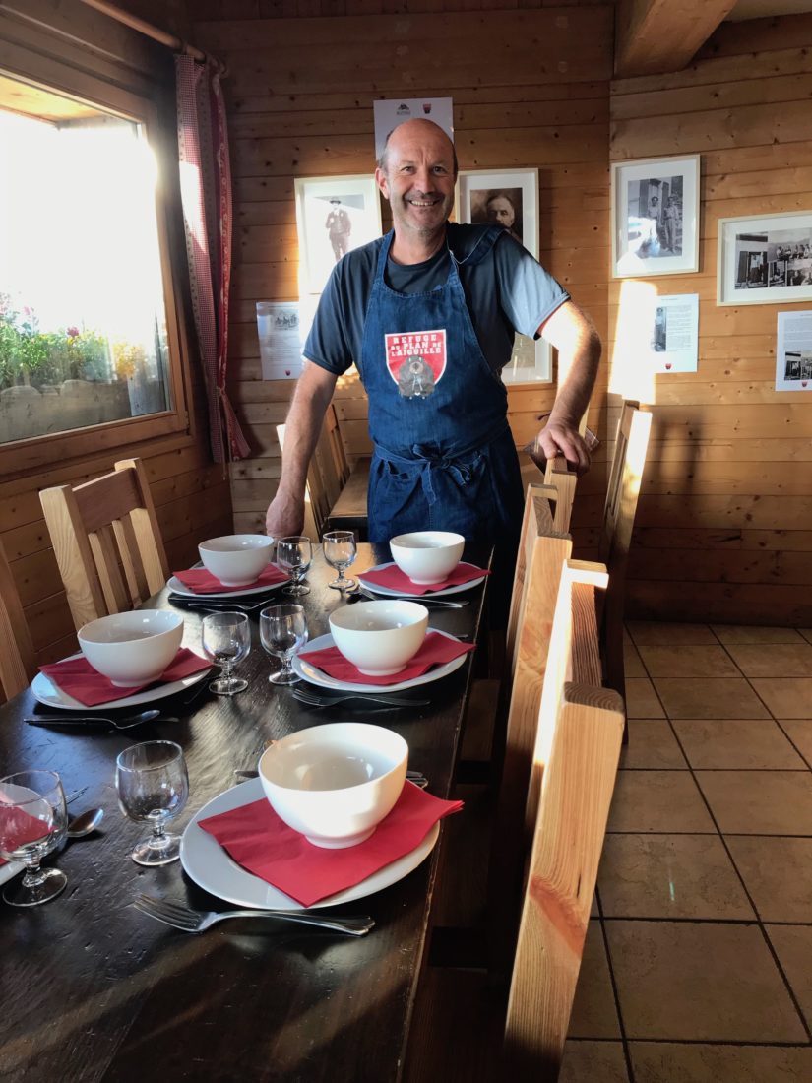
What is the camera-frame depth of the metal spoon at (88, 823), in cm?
100.2
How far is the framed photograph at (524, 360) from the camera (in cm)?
392.2
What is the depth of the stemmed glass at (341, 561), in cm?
186.5
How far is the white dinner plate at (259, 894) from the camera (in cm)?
85.5
